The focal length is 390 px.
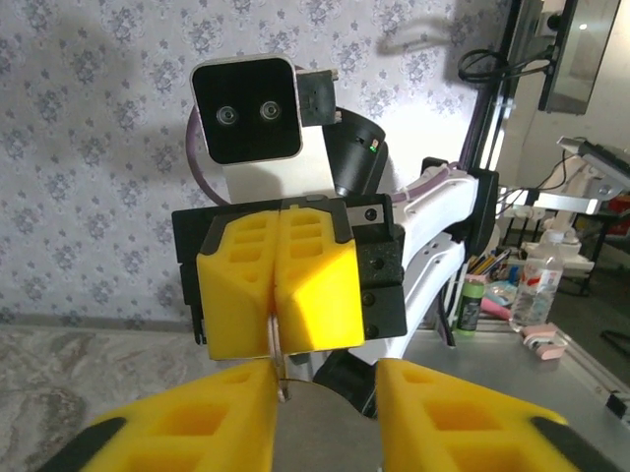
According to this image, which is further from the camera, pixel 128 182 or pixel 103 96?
pixel 128 182

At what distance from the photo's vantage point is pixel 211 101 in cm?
15.8

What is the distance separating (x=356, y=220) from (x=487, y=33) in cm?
61.3

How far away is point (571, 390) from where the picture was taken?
0.661 metres

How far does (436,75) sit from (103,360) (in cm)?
70.4

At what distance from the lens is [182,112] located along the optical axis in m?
0.624

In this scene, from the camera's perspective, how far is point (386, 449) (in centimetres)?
8.1

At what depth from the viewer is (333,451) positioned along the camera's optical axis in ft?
1.500

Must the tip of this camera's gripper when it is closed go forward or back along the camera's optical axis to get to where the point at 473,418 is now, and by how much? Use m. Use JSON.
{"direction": "back", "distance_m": 0.023}

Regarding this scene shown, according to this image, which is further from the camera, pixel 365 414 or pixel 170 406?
pixel 365 414

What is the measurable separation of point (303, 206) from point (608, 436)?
0.682 m

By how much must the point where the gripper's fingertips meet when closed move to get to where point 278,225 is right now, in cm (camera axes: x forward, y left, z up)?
(4.7, 1.6, 3.9)

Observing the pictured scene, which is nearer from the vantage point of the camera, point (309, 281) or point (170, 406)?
point (170, 406)

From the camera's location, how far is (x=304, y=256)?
4.71 inches

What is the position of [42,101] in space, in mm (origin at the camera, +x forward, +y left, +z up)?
(596, 432, 211)

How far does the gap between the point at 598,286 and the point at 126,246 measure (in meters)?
3.704

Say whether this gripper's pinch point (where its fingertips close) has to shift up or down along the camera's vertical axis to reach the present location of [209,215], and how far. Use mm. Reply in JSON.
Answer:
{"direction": "up", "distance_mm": 44}

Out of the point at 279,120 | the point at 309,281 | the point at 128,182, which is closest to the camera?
the point at 309,281

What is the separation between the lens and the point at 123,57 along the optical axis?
23.14 inches

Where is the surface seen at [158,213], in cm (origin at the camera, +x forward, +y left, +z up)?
(67.9, 28.3, 4.0)

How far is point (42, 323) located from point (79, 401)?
0.982ft

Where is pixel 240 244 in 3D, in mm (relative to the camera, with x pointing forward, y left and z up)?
(127, 26, -3)

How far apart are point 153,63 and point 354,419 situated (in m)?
0.583

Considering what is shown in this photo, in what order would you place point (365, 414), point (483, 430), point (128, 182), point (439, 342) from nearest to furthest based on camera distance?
point (483, 430) → point (365, 414) → point (128, 182) → point (439, 342)

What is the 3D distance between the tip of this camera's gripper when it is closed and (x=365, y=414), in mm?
336

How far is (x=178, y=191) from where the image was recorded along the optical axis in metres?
0.667

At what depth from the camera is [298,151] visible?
0.170 metres
